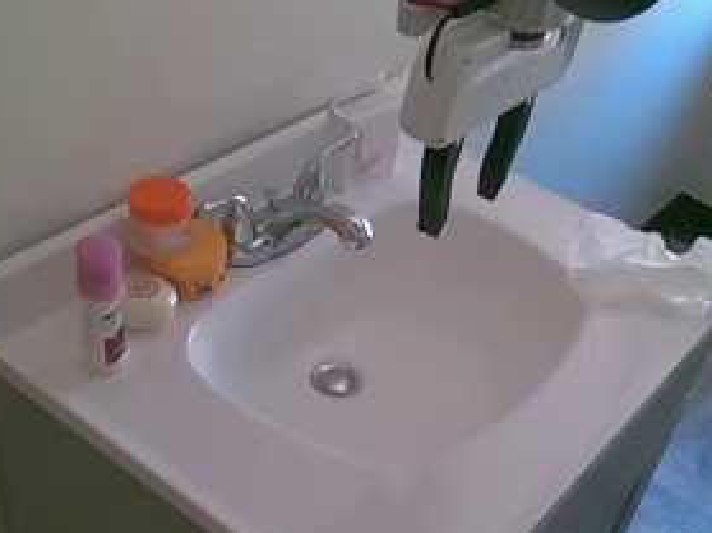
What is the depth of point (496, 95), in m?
0.732
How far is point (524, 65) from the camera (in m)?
0.745
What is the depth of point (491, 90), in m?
0.720
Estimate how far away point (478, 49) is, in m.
0.672
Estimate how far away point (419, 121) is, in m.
0.690
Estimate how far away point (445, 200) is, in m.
0.771
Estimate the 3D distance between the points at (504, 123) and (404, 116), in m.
0.148
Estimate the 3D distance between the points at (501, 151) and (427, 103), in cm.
16.3
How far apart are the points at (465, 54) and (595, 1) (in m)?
0.120
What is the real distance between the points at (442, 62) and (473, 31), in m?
0.033
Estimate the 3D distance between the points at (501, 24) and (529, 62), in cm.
7.1
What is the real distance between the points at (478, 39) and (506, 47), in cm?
4.4
